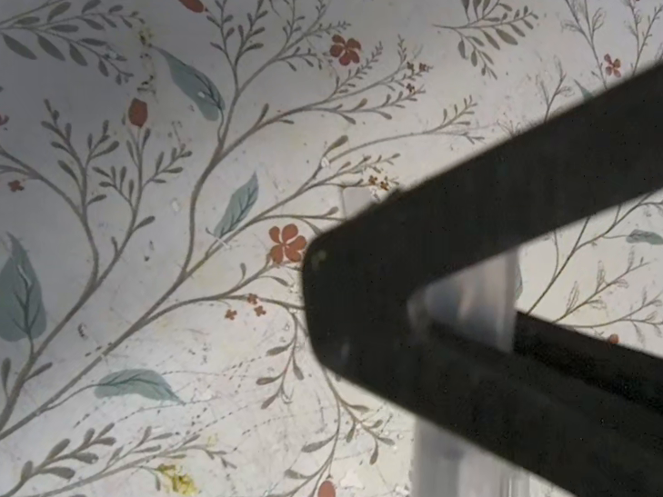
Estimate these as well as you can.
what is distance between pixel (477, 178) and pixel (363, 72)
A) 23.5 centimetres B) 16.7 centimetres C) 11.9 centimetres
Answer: A) 23.5 centimetres
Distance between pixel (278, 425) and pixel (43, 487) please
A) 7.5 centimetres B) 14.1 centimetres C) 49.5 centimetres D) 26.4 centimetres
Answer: A) 7.5 centimetres
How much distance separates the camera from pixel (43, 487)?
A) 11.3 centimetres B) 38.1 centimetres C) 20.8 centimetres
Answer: C) 20.8 centimetres
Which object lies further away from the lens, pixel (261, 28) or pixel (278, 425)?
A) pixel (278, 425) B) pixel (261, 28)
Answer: B) pixel (261, 28)
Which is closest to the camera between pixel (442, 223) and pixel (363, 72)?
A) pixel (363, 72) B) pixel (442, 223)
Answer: B) pixel (442, 223)
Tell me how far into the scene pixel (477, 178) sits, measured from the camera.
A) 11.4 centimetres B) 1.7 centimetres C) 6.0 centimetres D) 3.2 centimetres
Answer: C) 6.0 centimetres
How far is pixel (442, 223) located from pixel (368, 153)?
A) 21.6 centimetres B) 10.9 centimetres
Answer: A) 21.6 centimetres
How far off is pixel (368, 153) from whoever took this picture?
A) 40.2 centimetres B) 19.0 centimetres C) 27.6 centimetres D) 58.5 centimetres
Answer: C) 27.6 centimetres
